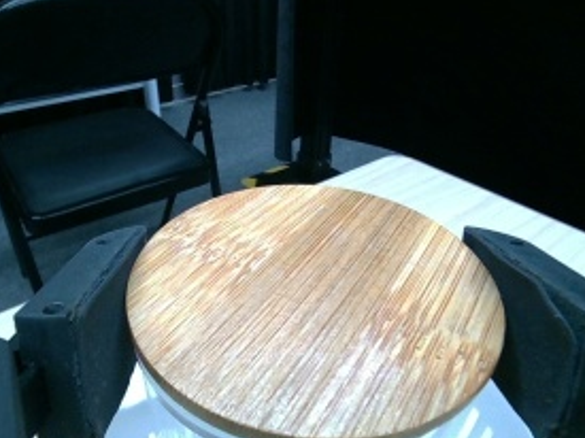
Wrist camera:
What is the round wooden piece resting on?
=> It is on top of a white container.
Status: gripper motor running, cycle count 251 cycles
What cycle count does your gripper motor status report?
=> The status reports a count of 251 cycles.
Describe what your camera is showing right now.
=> A white container with a round wooden lid sits between two dark gripper fingers, with a pale table and a black folding chair behind it.
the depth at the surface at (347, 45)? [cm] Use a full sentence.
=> The distance between the camera and the surface at (347, 45) comes out to 120.6 cm.
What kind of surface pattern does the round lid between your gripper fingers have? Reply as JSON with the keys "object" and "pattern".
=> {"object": "round lid", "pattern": "wood grain"}
